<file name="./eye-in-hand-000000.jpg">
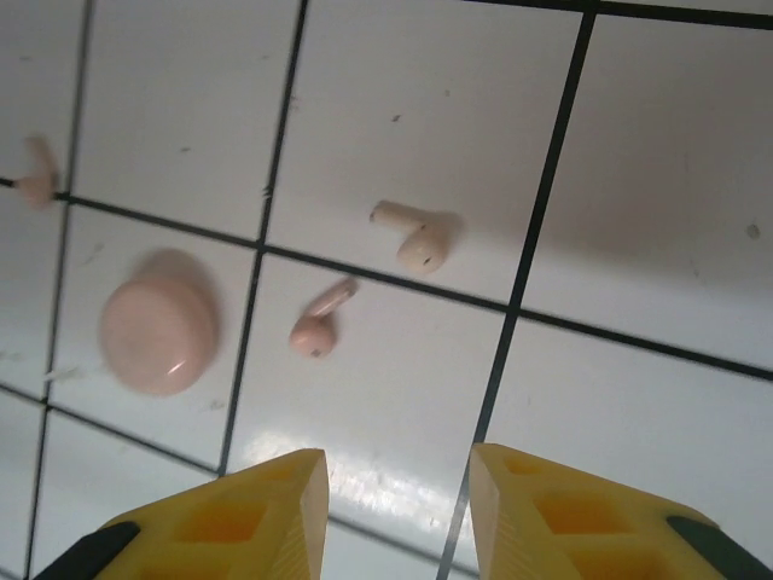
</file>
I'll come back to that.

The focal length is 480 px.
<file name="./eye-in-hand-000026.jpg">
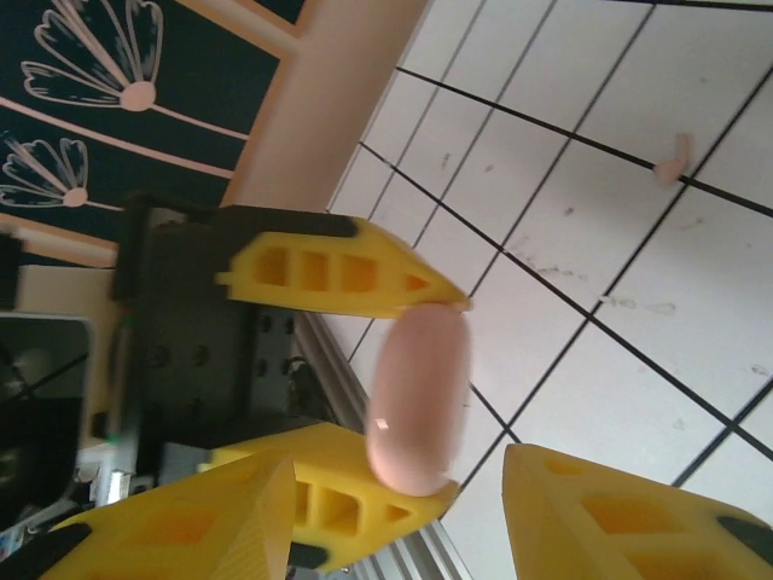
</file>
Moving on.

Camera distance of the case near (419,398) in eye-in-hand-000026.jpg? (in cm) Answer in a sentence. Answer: The case near (419,398) in eye-in-hand-000026.jpg sits about 10.6 cm away.
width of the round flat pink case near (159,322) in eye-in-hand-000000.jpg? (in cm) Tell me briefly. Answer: About 4.6 cm, judging by the image.
